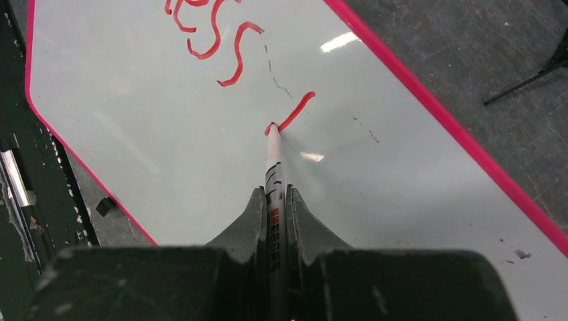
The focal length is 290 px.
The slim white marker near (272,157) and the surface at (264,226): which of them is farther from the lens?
the slim white marker near (272,157)
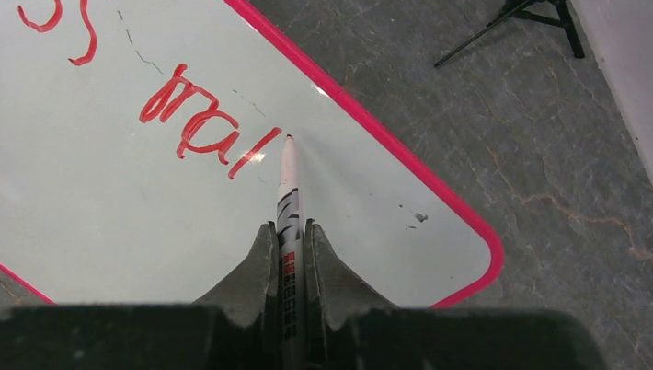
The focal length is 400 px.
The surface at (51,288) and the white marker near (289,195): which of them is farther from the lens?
the surface at (51,288)
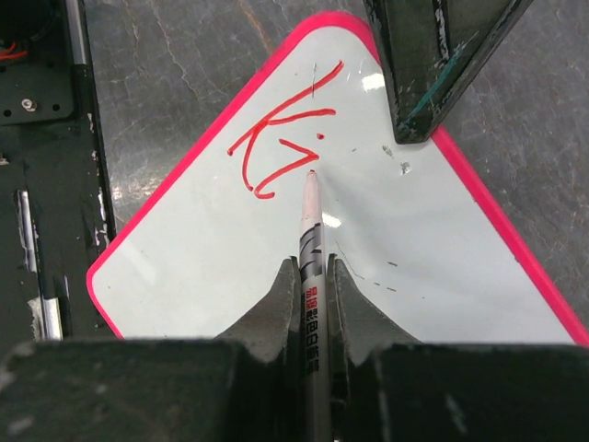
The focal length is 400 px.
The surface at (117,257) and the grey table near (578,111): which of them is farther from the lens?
the grey table near (578,111)
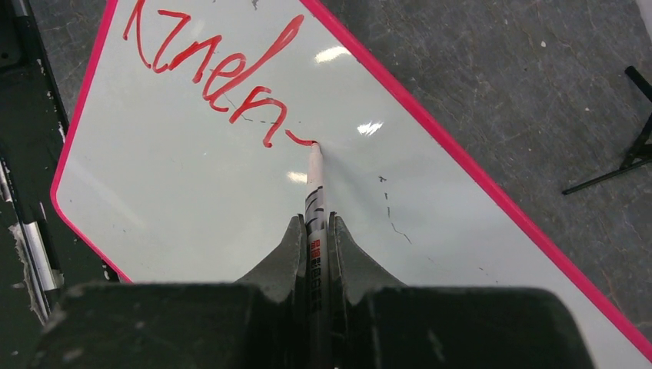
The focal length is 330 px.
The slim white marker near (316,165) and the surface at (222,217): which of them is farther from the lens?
the surface at (222,217)
